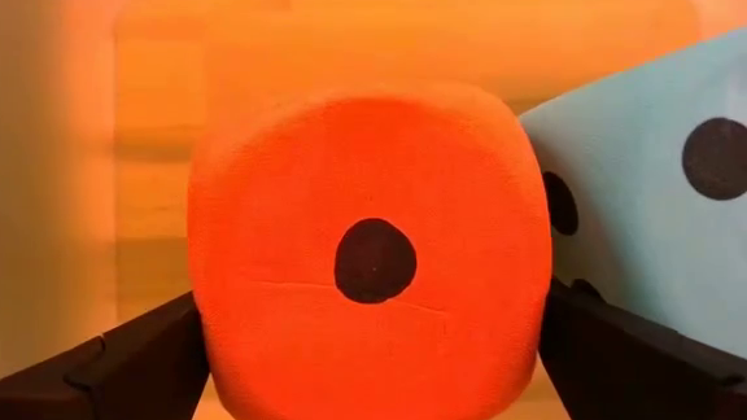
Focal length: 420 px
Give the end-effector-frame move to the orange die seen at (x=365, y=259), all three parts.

0.2 in to the left; 0.8 in up; 0.8 in back

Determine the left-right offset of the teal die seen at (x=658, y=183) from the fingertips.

2.1 in to the right

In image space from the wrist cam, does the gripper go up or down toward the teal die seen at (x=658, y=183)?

up

